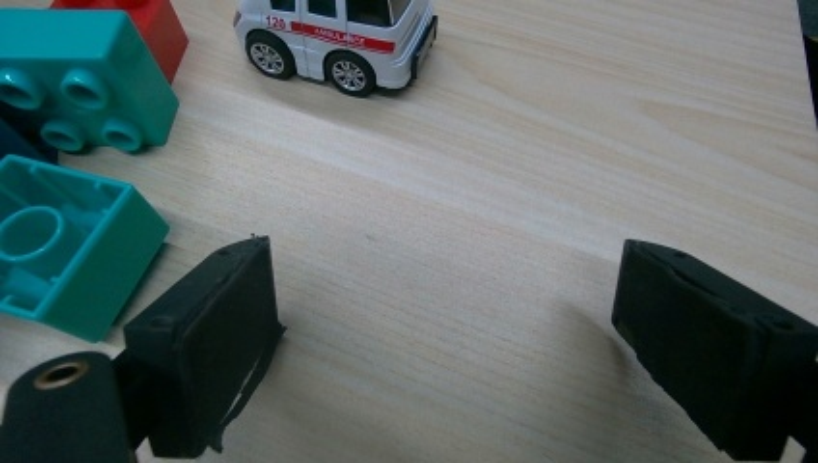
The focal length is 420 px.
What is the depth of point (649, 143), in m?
0.135
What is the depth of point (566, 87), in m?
0.146
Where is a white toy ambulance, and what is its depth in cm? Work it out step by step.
Location: (350, 43)
Edge pixels: (244, 48), (429, 48)
Size in pixels = 429 - 244 = 185 px
True size ≈ 6.0 cm
Distance from the camera = focal length · true size / size in pixels = 420 · 6.0 / 185 = 13.6 cm
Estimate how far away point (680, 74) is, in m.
0.152
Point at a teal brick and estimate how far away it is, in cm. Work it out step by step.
Location: (83, 230)
Edge pixels: (52, 325), (89, 175)
Size in pixels = √((89 - 52)² + (325 - 175)²) = 154 px
True size ≈ 3.2 cm
Distance from the camera = focal length · true size / size in pixels = 420 · 3.2 / 154 = 8.7 cm
